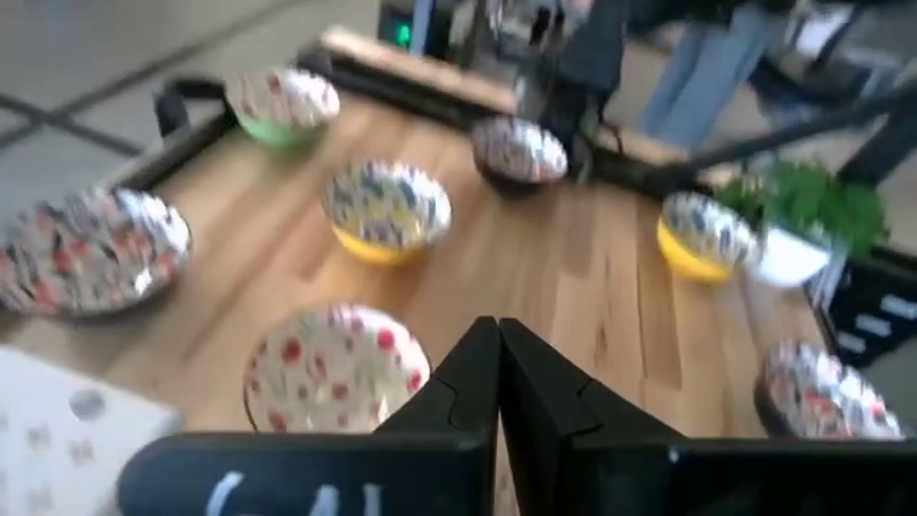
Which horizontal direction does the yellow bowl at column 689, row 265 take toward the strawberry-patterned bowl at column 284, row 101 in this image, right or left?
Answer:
left
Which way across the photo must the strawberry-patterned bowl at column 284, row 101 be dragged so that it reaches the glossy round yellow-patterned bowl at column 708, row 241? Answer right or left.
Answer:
right
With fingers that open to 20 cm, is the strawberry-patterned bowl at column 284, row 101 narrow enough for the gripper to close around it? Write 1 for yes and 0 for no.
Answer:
1
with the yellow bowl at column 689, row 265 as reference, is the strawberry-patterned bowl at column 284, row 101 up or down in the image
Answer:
up
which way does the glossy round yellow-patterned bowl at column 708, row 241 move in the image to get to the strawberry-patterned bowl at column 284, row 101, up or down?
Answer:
up
